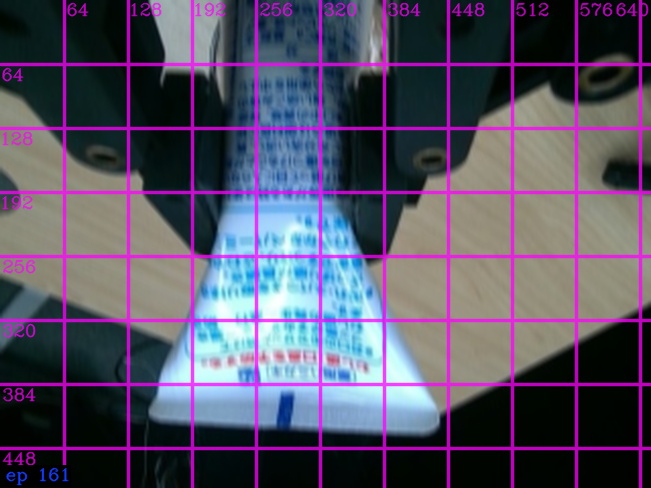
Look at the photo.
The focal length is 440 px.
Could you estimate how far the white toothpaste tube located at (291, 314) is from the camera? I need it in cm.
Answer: 9.1cm, roughly.
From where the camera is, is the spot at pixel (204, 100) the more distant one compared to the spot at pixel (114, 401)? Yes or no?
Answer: no
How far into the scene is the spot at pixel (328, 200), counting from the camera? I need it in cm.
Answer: 8.9cm from the camera.
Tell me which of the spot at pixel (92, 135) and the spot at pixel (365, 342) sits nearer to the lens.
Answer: The spot at pixel (92, 135) is in front.
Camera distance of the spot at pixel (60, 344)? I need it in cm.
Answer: Estimated at 143.9cm.
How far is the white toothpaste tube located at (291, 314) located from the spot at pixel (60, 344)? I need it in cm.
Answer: Best guess: 162.7cm.
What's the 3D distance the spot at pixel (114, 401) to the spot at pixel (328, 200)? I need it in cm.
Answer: About 188.2cm.
